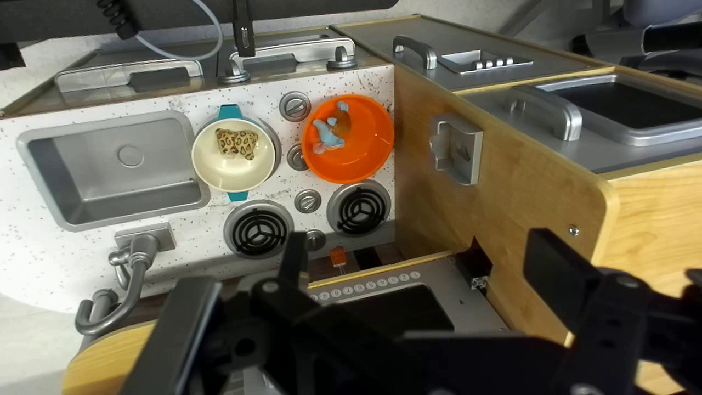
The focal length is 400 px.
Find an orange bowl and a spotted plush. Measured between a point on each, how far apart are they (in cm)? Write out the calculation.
Orange bowl: pixel (344, 165), depth ≈ 73.7 cm
Spotted plush: pixel (237, 141), depth ≈ 67.2 cm
Gap across the image ≈ 18.1 cm
Depth gap = 73.7 − 67.2 = 6.5 cm
Straight-line distance = √(gap across the image² + depth gap²) = √(18.1² + 6.5²) = 19.2 cm
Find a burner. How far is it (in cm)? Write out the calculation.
Position in the image: (259, 221)
Opposite edges: (224, 229), (292, 229)
Size in the image = 292 − 224 = 68 px
Physical size ≈ 12.8 cm
Depth = focal length × physical size / size in the image = 400 × 12.8 / 68 = 75.3 cm
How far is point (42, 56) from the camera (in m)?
0.871
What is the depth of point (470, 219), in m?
0.532
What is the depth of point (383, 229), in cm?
82.7
